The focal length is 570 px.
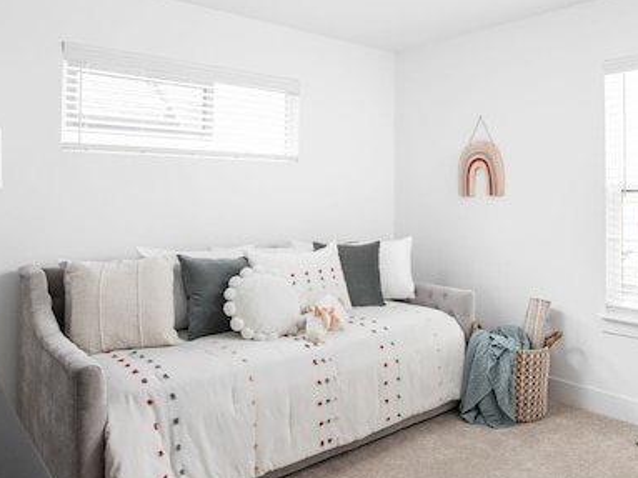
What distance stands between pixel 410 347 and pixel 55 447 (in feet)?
5.67

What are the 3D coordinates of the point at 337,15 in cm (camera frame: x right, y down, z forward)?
(13, -146, 369)

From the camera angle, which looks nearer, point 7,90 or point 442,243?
point 7,90

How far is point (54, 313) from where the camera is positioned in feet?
9.73

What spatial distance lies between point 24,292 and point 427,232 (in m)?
2.71

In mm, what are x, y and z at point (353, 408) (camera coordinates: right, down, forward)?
(182, 845, 2886)

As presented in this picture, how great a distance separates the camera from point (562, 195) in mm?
3466

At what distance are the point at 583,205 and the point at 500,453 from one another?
5.09 ft

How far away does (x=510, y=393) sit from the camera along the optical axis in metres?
3.21

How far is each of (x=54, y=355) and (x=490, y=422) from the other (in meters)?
2.27

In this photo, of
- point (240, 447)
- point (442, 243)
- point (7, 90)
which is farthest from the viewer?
point (442, 243)

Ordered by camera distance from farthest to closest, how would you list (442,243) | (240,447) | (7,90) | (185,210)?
1. (442,243)
2. (185,210)
3. (7,90)
4. (240,447)

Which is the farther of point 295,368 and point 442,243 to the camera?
point 442,243

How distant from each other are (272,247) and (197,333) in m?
1.07

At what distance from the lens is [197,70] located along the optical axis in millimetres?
3597

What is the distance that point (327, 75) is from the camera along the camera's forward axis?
4.21m

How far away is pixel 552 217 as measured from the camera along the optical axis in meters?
3.53

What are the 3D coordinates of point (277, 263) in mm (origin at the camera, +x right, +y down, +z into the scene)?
(-225, 138, 3267)

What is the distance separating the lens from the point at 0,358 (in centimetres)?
309

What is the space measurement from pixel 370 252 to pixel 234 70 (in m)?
1.47

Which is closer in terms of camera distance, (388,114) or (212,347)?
(212,347)

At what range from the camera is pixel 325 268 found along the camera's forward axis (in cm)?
341

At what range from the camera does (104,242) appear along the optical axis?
10.9ft
